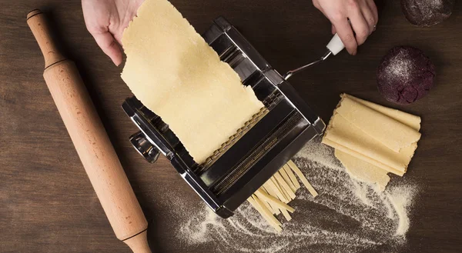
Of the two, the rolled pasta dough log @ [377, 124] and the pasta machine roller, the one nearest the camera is the pasta machine roller.
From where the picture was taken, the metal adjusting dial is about 98 centimeters away.
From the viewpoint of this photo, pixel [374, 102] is 112 centimeters away.
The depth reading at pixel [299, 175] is 113 centimeters.
